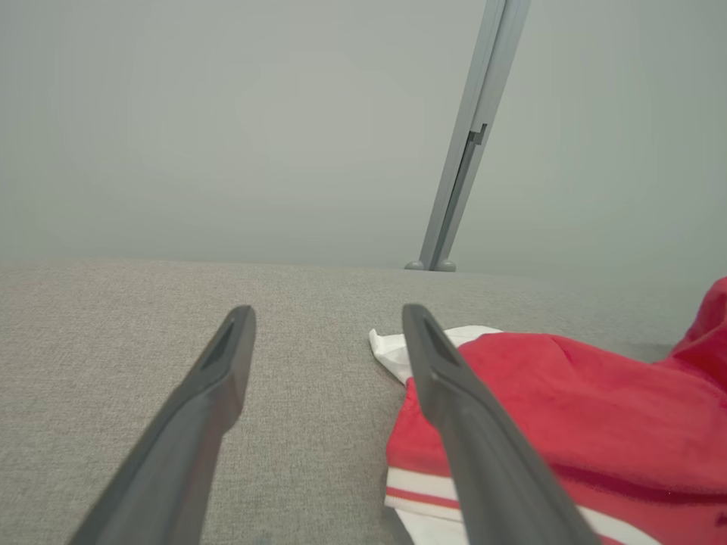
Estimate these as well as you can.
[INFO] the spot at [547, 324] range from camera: 36.6 cm
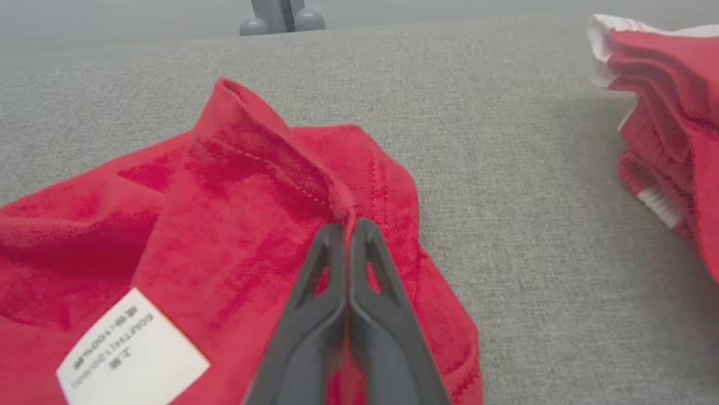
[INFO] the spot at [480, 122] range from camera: 23.4 cm
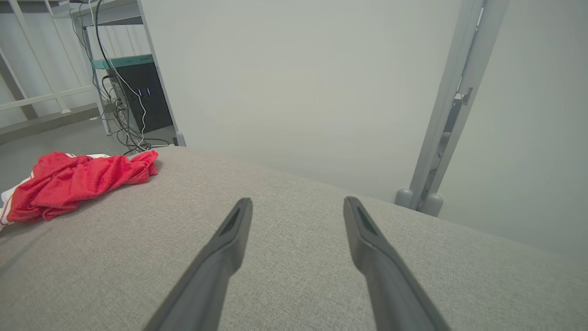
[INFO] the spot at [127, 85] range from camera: 140.0 cm
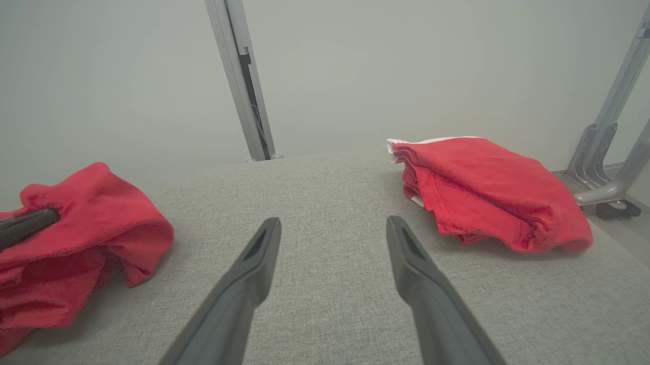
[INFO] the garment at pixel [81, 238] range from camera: 17.1 cm
